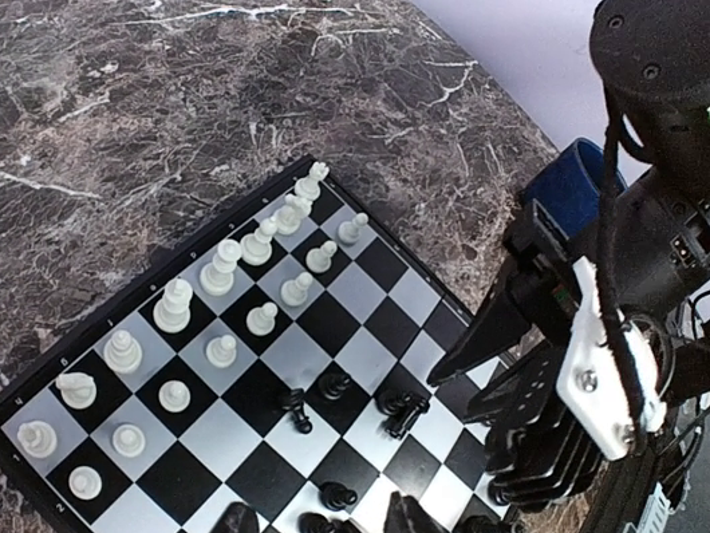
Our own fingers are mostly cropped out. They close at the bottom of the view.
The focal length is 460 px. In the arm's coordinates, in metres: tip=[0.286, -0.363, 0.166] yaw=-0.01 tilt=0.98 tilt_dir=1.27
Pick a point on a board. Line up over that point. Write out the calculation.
Board: at (375, 320)
Where the gripper would land: (206, 507)
Gap right in the image ≈ 0.096 m
Gap up in the image ≈ 0.116 m
Image right, in the arm's axes = (cos(yaw), sin(yaw)) = (cos(-0.01), sin(-0.01)) = (1.000, -0.010)
Image up, in the arm's axes = (-sin(yaw), cos(yaw)) = (0.010, 1.000)
Move = gap right · image right + gap up · image up = 0.096 · (1.000, -0.010) + 0.116 · (0.010, 1.000) = (0.097, 0.115) m
Target = tip + move = (0.286, -0.363) + (0.097, 0.115) = (0.383, -0.248) m
Distance to move = √(0.097² + 0.115²) = 0.150 m
Lined up before moving (within 0.02 m)? 0.150 ≥ 0.02, so no
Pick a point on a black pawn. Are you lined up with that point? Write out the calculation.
Black pawn: at (338, 497)
Where the gripper would land: (206, 507)
Gap right in the image ≈ 0.064 m
Gap up in the image ≈ 0.008 m
Image right, in the arm's axes = (cos(yaw), sin(yaw)) = (cos(-0.01), sin(-0.01)) = (1.000, -0.010)
Image up, in the arm's axes = (-sin(yaw), cos(yaw)) = (0.010, 1.000)
Move = gap right · image right + gap up · image up = 0.064 · (1.000, -0.010) + 0.008 · (0.010, 1.000) = (0.064, 0.007) m
Target = tip + move = (0.286, -0.363) + (0.064, 0.007) = (0.350, -0.356) m
Distance to move = √(0.064² + 0.007²) = 0.064 m
Lined up (within 0.02 m)? 0.064 ≥ 0.02, so no
